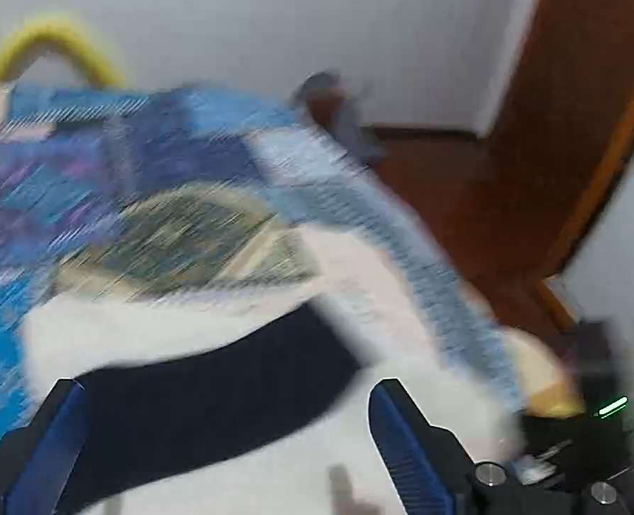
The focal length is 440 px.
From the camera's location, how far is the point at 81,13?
3.466ft

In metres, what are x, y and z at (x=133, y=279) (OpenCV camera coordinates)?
(-0.159, 0.019, 0.354)

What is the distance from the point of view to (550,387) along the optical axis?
420 millimetres

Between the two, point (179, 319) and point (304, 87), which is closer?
point (179, 319)

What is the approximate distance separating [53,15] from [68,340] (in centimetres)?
125.6

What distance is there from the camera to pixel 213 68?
1.429 meters

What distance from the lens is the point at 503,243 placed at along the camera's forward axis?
1.688 meters

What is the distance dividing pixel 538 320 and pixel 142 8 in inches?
66.19

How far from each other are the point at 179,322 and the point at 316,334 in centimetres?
10.9

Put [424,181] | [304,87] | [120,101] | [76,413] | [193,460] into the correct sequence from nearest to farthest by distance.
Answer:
[76,413], [193,460], [120,101], [304,87], [424,181]

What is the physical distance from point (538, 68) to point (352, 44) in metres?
1.011

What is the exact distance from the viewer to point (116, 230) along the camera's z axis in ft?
1.422

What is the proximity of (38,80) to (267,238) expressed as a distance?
3.988 feet

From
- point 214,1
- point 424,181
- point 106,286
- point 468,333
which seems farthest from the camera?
point 424,181

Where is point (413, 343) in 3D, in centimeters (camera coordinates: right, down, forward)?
(8.9, 7.5, 38.1)

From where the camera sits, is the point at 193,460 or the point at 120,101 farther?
the point at 120,101

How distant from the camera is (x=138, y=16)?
1.163m

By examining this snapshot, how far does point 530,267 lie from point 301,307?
60.74 inches

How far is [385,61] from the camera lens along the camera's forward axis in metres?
1.765

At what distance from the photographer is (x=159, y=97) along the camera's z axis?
671 mm

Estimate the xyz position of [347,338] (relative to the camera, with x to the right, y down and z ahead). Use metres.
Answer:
(0.026, 0.066, 0.351)

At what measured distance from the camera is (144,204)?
0.463 m

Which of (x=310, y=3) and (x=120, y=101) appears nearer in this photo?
(x=120, y=101)
